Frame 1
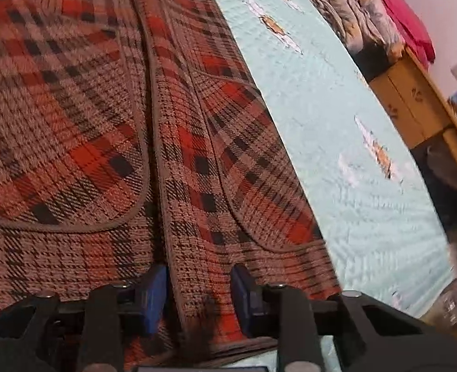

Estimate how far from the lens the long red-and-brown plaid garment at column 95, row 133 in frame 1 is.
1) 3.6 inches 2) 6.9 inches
2
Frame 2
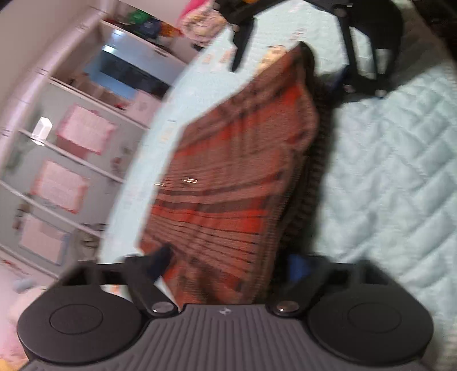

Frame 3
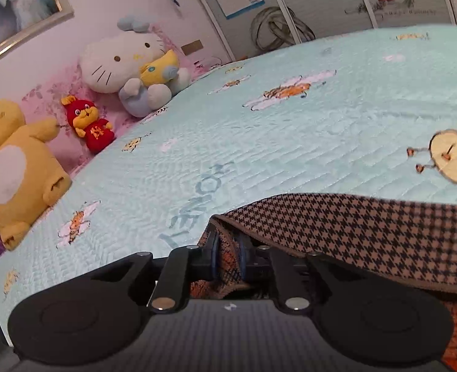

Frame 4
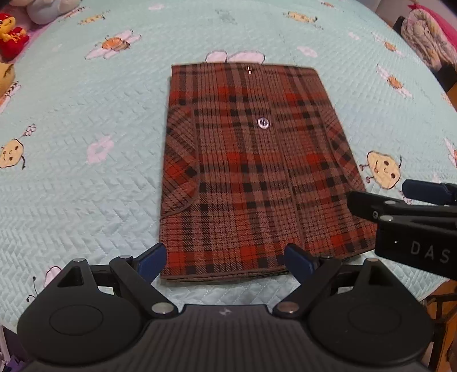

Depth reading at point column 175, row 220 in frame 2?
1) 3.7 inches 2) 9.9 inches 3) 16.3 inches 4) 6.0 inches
2
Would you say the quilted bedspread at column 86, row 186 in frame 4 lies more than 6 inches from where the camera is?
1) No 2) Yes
2
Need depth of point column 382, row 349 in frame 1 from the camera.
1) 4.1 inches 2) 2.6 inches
2
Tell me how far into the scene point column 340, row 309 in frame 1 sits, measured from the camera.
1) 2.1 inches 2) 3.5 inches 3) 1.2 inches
2
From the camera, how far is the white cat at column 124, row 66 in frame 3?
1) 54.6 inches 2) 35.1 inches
2
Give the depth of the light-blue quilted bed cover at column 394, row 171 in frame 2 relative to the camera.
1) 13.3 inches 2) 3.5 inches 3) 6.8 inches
2
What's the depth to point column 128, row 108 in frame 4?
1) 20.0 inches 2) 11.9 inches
2
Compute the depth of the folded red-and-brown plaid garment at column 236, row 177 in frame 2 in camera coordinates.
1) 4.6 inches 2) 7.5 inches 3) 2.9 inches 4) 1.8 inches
2
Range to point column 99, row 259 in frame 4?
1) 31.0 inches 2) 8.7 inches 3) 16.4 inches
2
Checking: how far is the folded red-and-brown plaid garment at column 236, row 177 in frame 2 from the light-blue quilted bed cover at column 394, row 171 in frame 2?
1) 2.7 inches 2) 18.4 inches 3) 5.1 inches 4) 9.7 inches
3
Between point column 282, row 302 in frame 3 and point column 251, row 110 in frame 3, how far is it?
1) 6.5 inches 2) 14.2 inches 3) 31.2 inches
2
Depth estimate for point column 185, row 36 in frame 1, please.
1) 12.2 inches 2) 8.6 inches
1
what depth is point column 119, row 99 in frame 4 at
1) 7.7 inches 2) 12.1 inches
2
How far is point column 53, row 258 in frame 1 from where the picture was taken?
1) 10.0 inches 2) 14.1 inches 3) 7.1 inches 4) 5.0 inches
4
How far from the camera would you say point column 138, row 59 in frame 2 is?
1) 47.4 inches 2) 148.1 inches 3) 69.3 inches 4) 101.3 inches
4
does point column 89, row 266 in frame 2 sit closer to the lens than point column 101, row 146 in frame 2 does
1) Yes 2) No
1
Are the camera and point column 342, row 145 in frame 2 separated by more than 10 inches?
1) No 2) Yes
1
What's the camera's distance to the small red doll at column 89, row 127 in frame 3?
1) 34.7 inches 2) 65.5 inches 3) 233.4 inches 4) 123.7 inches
1
